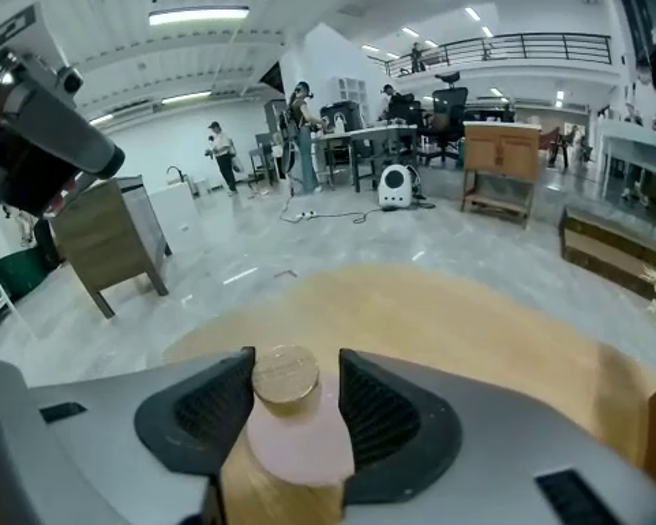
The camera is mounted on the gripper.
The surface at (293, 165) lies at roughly 9.3 ft from the camera.
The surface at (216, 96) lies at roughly 13.2 ft from the camera.
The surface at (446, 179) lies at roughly 6.6 ft from the camera.
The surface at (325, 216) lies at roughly 6.5 ft from the camera.
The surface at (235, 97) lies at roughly 14.2 ft from the camera.
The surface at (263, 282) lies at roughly 3.7 ft from the camera.
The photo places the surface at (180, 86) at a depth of 9.4 ft.
